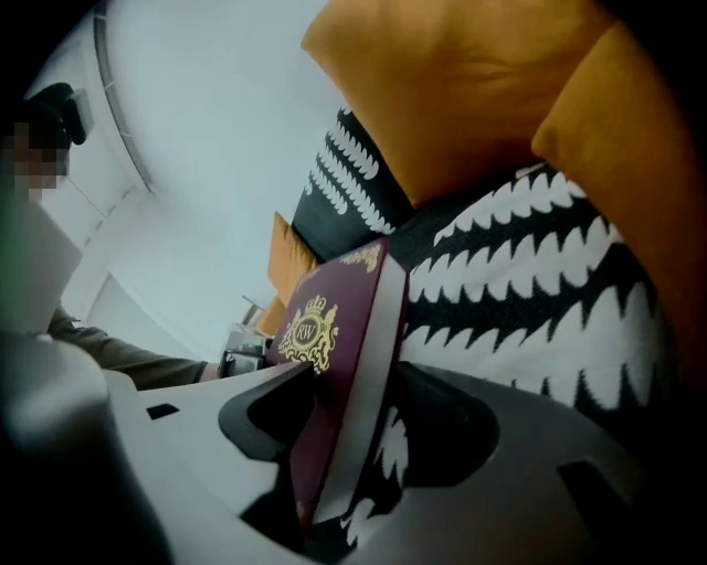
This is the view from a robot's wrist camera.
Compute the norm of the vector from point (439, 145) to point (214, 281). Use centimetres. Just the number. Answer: 174.0
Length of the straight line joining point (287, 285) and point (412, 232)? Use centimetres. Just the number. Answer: 62.9
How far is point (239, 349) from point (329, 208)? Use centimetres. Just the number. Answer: 39.3
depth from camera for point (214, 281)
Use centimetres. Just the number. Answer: 123.9
